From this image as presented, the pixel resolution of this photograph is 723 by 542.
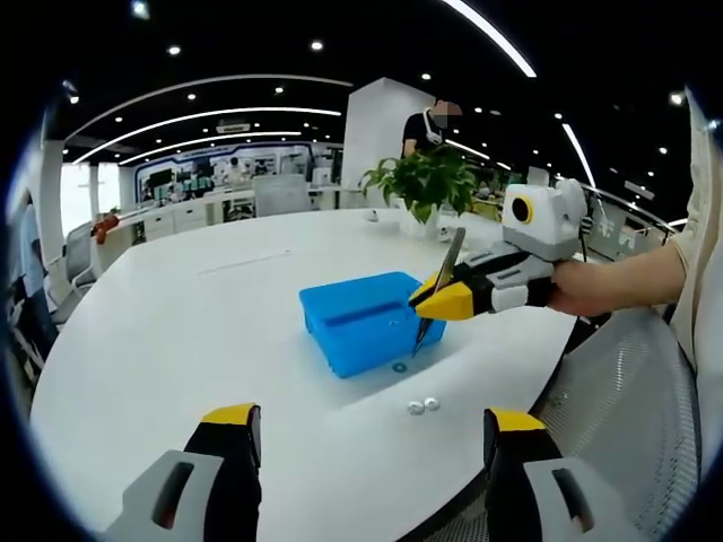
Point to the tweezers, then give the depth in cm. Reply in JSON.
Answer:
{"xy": [441, 283], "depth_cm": 19.7}

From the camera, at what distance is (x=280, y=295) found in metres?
0.383

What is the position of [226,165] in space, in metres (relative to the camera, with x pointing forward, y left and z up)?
(3.669, 3.059, 2.658)

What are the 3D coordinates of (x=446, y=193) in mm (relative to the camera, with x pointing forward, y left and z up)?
(664, -220, 310)

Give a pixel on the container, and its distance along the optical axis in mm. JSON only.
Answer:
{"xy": [367, 317], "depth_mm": 340}

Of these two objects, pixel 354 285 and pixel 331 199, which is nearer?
pixel 354 285

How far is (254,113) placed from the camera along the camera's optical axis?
11.076 ft

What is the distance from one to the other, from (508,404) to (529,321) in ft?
0.712

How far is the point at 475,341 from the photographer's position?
31.2 cm

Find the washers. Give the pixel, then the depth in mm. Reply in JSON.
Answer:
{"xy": [420, 404], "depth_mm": 217}

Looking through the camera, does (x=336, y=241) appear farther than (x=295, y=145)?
No

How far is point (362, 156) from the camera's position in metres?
2.772

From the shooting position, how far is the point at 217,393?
7.63 inches

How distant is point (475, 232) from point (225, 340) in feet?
3.554

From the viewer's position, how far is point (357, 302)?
34.0 centimetres

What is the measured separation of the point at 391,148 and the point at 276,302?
2910 mm

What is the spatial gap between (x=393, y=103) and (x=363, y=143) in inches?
27.85

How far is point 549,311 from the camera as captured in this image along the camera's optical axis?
16.07 inches

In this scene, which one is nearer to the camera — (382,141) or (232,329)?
(232,329)

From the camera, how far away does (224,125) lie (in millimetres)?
3259
